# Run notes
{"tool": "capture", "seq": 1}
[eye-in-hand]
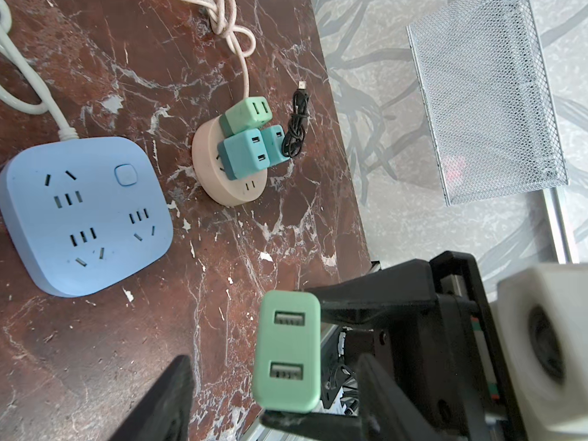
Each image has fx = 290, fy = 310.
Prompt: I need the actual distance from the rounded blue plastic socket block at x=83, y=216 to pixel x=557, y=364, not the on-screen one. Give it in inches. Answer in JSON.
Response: {"answer_in": 9.6}

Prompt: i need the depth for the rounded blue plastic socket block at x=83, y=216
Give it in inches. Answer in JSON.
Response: {"answer_in": 7.5}

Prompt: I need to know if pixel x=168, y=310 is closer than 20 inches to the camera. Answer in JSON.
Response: {"answer": true}

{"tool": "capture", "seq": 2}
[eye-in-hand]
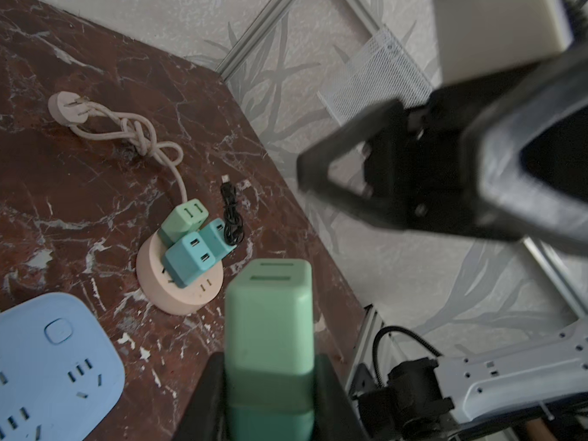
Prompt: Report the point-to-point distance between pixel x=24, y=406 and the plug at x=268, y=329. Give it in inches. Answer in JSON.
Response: {"answer_in": 8.1}

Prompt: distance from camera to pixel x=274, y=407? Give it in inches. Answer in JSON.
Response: {"answer_in": 3.2}

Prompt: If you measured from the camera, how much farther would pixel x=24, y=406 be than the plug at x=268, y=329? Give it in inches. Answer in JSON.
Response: {"answer_in": 3.8}

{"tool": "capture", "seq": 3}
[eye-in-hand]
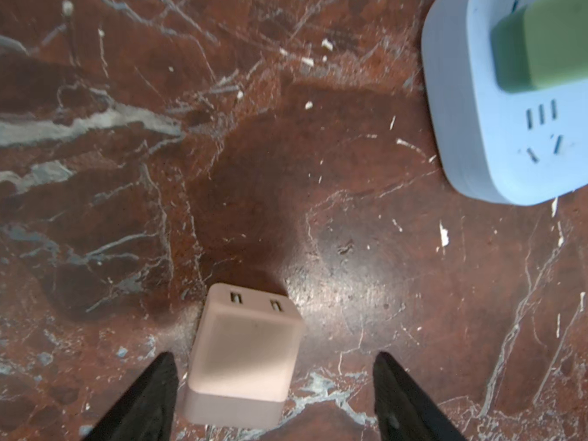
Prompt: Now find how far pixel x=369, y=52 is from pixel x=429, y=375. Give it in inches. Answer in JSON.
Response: {"answer_in": 6.5}

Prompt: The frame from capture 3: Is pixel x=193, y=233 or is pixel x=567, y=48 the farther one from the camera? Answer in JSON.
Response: {"answer": "pixel x=193, y=233"}

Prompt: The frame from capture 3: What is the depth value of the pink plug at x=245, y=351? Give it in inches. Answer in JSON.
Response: {"answer_in": 4.5}

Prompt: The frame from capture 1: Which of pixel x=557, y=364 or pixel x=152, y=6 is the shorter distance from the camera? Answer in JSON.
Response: {"answer": "pixel x=557, y=364"}

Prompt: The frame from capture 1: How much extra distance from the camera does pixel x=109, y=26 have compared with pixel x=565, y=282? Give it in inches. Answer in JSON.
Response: {"answer_in": 6.6}

